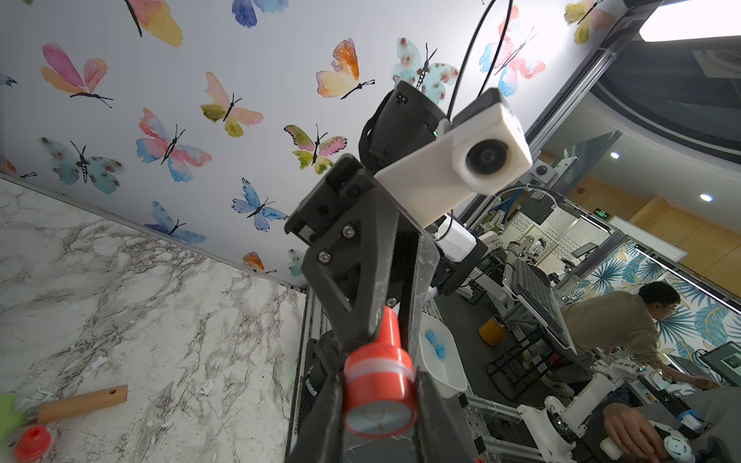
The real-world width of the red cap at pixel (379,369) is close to 2.3 cm.
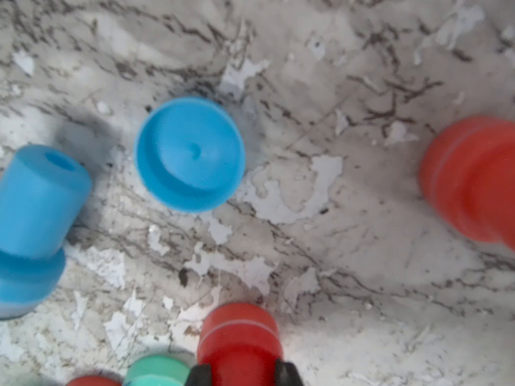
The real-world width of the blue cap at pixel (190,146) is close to 2.6 cm.
